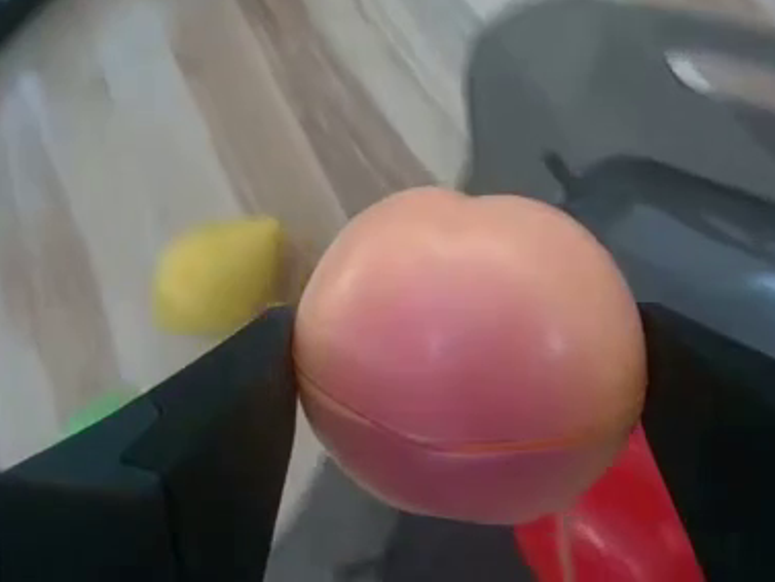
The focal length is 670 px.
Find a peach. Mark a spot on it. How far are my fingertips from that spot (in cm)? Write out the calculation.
Where the fingertips would meet: at (465, 327), depth: about 10.9 cm
Peach: at (471, 352), depth: about 8.3 cm
Forward = object depth - fingertip depth = 8.3 - 10.9 = -2.6 cm
Right of the fingertips: about -0.2 cm
Down from the fingertips: about -0.1 cm
Total distance = sqrt(forward^2 + right^2 + down^2) = sqrt((-2.6)^2 + (-0.2)^2 + (-0.1)^2) = 2.6 cm
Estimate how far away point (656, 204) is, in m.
0.211
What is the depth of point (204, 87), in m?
0.325
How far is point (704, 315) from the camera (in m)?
0.197
